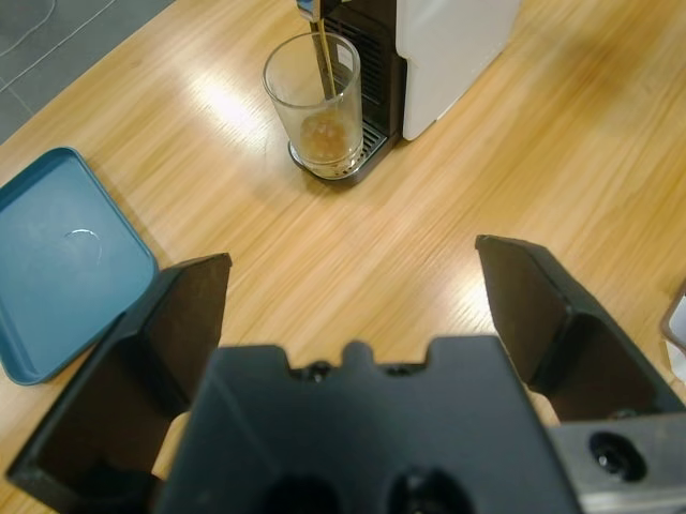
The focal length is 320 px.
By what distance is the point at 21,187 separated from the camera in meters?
0.356

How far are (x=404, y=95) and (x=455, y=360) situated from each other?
0.917ft

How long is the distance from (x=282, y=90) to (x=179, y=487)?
0.919 ft

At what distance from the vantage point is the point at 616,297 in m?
0.268

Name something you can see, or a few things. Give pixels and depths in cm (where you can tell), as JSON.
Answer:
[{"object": "clear glass", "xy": [318, 105]}, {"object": "teal tray", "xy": [60, 257], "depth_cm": 32.6}]

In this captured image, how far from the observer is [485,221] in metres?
0.300

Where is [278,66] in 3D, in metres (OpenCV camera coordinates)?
(-0.055, -0.161, 0.242)

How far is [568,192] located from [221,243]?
1.114 ft

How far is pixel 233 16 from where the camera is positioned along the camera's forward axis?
416 millimetres

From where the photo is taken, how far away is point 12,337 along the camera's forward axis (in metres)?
0.305

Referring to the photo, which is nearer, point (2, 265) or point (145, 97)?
point (2, 265)

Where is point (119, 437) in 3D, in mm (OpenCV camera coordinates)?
(-50, 34, 68)

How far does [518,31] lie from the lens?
365 millimetres

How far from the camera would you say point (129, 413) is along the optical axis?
7.1 cm

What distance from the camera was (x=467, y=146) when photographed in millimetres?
326

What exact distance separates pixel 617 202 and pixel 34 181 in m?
0.618

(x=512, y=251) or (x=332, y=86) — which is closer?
(x=512, y=251)

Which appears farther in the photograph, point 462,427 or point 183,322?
point 183,322
